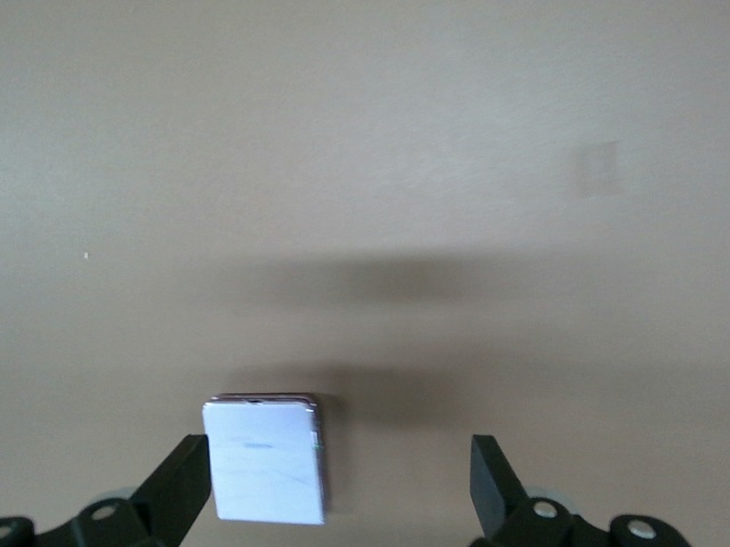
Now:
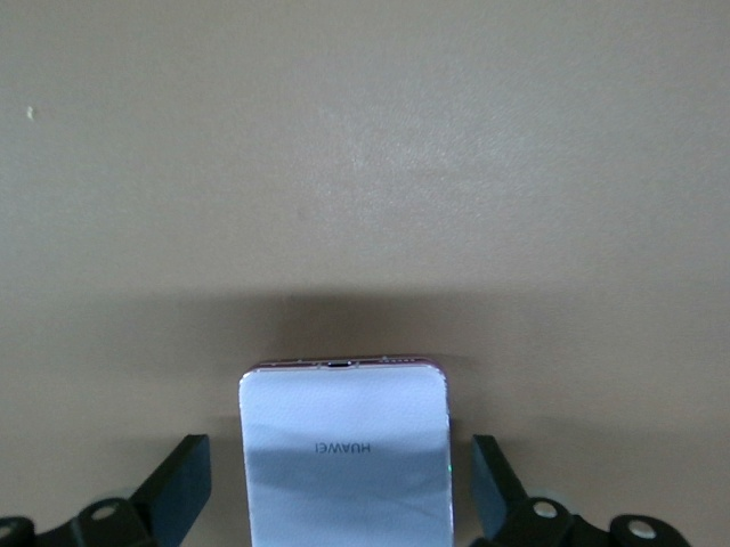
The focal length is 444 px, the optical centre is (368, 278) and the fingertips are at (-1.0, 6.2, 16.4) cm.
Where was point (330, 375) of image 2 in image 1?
[249, 407]
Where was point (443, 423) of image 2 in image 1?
[308, 436]
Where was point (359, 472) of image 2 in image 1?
[267, 459]
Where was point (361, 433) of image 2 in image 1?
[266, 438]
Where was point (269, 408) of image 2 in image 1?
[219, 423]
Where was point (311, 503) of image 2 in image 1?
[244, 474]
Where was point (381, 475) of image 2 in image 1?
[278, 461]
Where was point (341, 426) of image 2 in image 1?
[256, 434]
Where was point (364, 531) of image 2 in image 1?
[271, 491]
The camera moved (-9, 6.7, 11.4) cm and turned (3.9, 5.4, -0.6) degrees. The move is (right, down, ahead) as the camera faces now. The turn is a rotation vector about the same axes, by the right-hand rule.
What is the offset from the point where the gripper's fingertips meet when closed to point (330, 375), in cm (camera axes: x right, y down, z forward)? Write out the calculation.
In image 1: (249, 407)
Lens distortion: small
With the camera's turn undone = (249, 407) rotated by (-3.9, -5.4, 0.6) degrees = (198, 444)
Disparity in x = 198 - 330 = -132 px
Pixels from centre = 198 - 368 = -170 px
Depth = (focal length * move right - pixels from centre * move ahead) / disparity = (444 * (-9) - (-170) * 11.4) / (-132) = (-3996 - (-1938)) / (-132) = -2058 / (-132) = 15.6 cm
Right of the camera = (x - centre x) * depth / focal length = (330 - 368) * 15.6 / 444 = -1.3 cm
Down from the camera = (y - centre y) * depth / focal length = (375 - 278) * 15.6 / 444 = 3.4 cm
Offset = (right, down, depth) - fingertips = (-1.3, 3.4, 15.6) - (-1.0, 6.2, 16.4) = (-0.3, -2.8, -0.8) cm
If I closed now, would that point be between the fingertips? no
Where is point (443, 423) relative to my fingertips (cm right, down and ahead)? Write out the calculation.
In image 1: (308, 436)
Lens distortion: small
With the camera's turn undone = (308, 436) rotated by (-3.9, -5.4, 0.6) degrees = (261, 473)
Disparity in x = 261 - 443 = -182 px
Pixels from centre = 261 - 368 = -107 px
Depth = (focal length * move right - pixels from centre * move ahead) / disparity = (444 * (-9) - (-107) * 11.4) / (-182) = (-3996 - (-1219.8)) / (-182) = -2776.2 / (-182) = 15.3 cm
Right of the camera = (x - centre x) * depth / focal length = (443 - 368) * 15.3 / 444 = 2.6 cm
Down from the camera = (y - centre y) * depth / focal length = (423 - 278) * 15.3 / 444 = 5.0 cm
Offset = (right, down, depth) - fingertips = (2.6, 5.0, 15.3) - (-1.0, 6.2, 16.4) = (3.6, -1.2, -1.1) cm
If I closed now, would that point be between the fingertips? maybe
